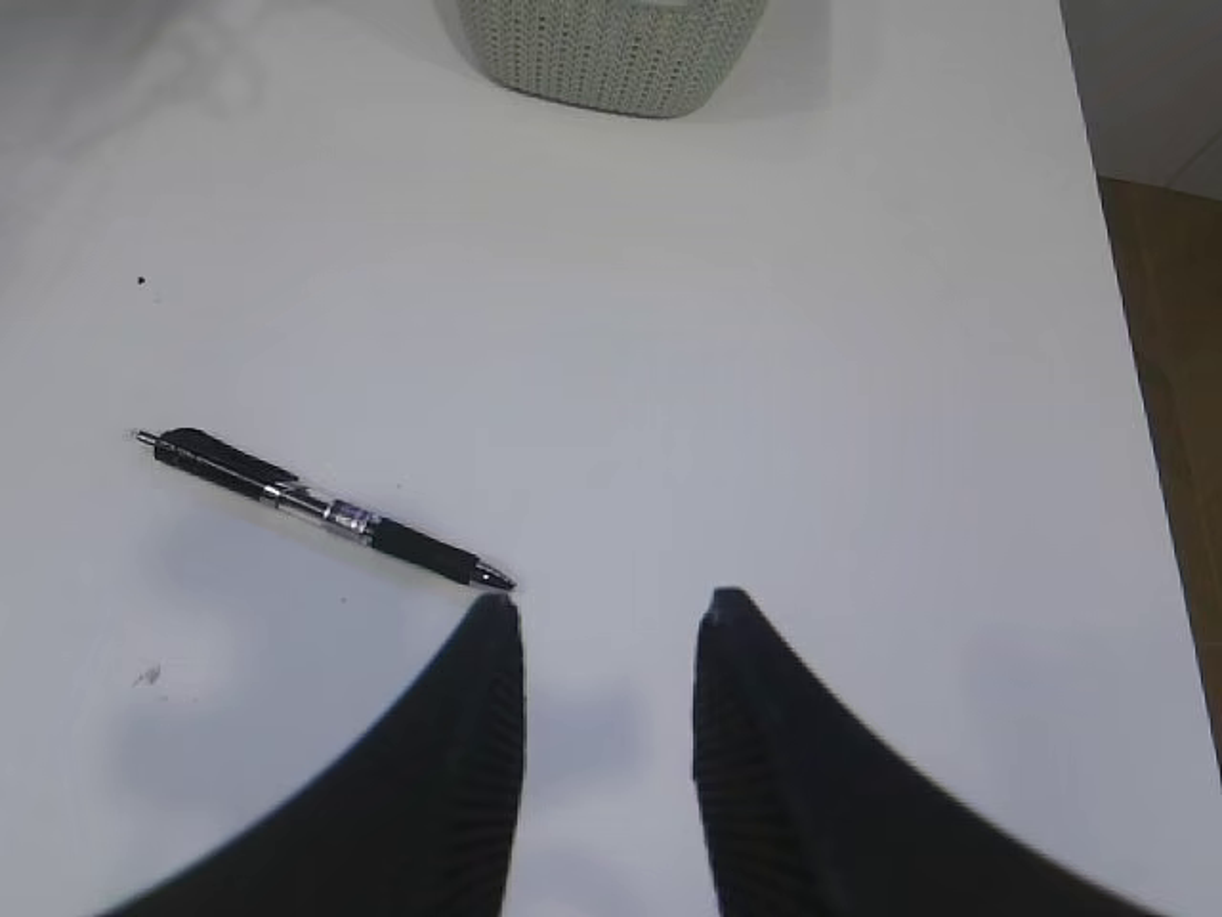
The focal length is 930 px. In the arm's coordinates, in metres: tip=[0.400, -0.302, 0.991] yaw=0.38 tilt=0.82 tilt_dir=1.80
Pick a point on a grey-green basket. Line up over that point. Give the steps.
Grey-green basket: at (602, 48)
Going straight down, the gripper lands at: (494, 732)
Offset right in the picture ≈ 0.037 m
Offset up in the picture ≈ 0.288 m
Picture right, in the arm's axes = (cos(yaw), sin(yaw)) = (cos(0.38), sin(0.38)) = (0.929, 0.371)
Picture up, in the arm's axes = (-sin(yaw), cos(yaw)) = (-0.371, 0.929)
Move = offset right × picture right + offset up × picture up = 0.037 × (0.929, 0.371) + 0.288 × (-0.371, 0.929) = (-0.072, 0.281) m
Goal = tip + move = (0.400, -0.302) + (-0.072, 0.281) = (0.328, -0.021) m
Length of the move = √((-0.072)² + 0.281²) = 0.290 m
Lined up before the move (within 0.02 m)? 0.290 ≥ 0.02, so no
